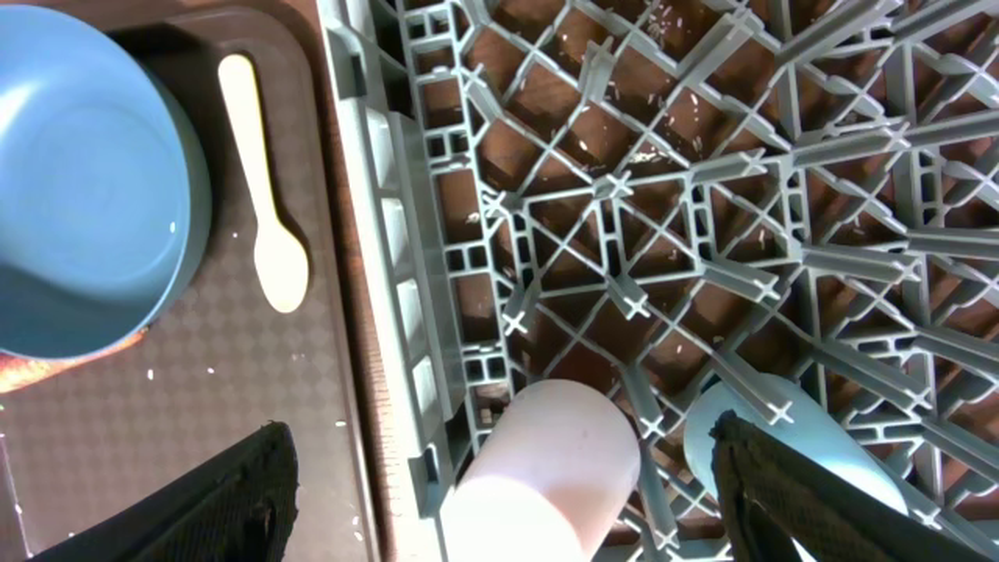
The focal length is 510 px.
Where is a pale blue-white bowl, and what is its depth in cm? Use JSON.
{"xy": [105, 192], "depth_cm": 33.4}
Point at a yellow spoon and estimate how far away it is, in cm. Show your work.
Pixel: (278, 252)
Opposite edges: (229, 55), (293, 309)
Size in the image = sqrt((293 - 229)^2 + (309 - 55)^2) = 262 px
Physical size: about 16.2 cm
Distance = focal length * physical size / size in the image = 510 * 16.2 / 262 = 31.5 cm
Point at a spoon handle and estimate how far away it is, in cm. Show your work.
Pixel: (238, 75)
Opposite edges: (232, 56), (269, 222)
Size in the image = sqrt((269 - 232)^2 + (222 - 56)^2) = 170 px
Physical size: about 10.3 cm
Distance = focal length * physical size / size in the image = 510 * 10.3 / 170 = 30.9 cm
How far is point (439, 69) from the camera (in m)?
0.28
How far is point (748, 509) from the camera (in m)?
0.09
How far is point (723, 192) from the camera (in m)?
0.27
